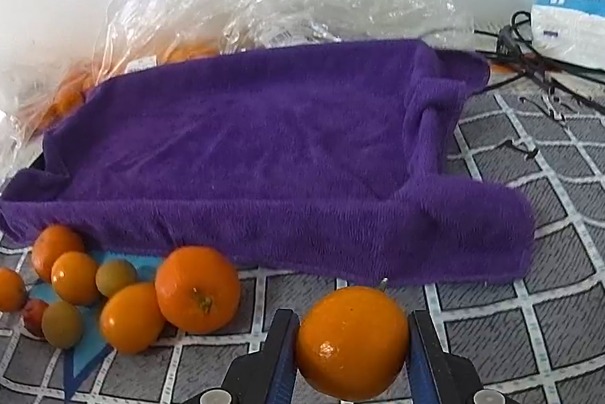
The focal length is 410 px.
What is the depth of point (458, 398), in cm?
7.6
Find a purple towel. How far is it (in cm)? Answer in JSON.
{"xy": [301, 158], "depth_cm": 27.0}
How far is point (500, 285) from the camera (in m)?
0.18
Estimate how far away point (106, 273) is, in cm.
20.0
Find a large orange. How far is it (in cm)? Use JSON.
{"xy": [353, 336], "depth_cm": 9.8}
